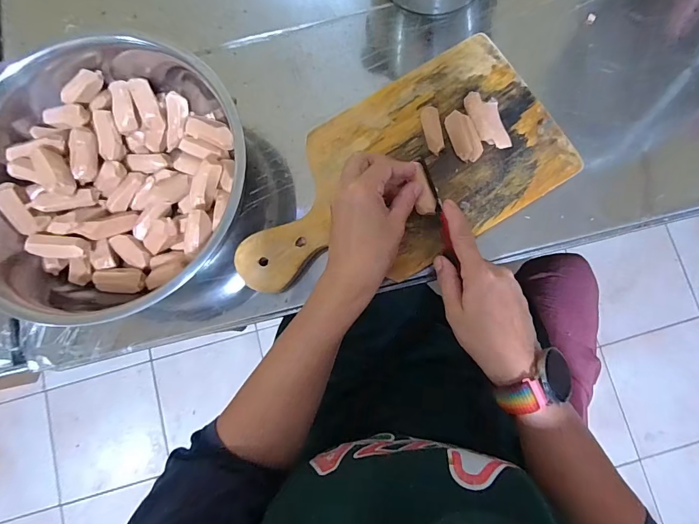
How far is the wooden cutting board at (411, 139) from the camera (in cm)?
37.9
